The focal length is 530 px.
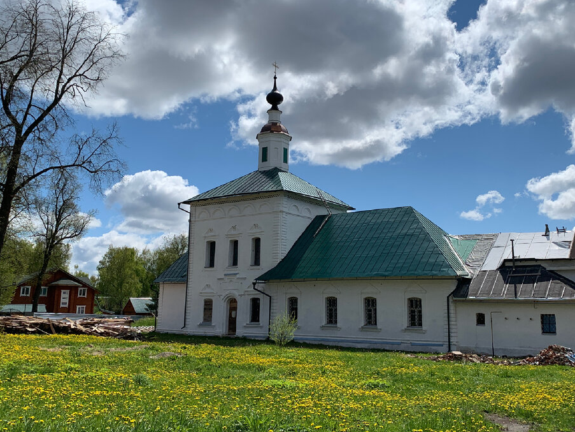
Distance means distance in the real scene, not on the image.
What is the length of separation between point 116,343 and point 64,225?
82.8ft

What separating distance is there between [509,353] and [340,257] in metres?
9.55

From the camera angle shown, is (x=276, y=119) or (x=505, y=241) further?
(x=276, y=119)

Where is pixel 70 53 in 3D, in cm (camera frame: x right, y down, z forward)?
(-820, -615, 2063)

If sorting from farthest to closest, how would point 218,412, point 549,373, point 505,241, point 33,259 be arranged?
point 33,259 > point 505,241 > point 549,373 > point 218,412

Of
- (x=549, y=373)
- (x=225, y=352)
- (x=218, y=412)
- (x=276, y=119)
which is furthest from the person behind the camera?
(x=276, y=119)

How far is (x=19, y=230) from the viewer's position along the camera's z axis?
31490 millimetres

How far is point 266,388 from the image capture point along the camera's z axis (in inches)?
429

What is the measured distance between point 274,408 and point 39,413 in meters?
3.39

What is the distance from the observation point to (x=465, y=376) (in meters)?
14.1

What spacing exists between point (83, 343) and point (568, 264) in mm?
20407

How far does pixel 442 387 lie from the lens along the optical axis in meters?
12.1

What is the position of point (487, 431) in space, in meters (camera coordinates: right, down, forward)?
(3.04, 3.27, 7.93)

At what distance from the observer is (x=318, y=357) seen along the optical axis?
18861 mm

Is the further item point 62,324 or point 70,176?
point 62,324

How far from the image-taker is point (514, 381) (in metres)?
13.5

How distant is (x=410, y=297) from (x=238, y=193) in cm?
1268

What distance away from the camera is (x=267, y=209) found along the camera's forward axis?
3096 centimetres

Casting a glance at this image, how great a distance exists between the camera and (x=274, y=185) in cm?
3109

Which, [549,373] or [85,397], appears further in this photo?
[549,373]

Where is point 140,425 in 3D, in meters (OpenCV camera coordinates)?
(-1.72, 2.46, 6.45)

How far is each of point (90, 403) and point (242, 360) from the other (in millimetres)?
8570

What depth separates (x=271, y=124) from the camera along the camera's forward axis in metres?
35.4
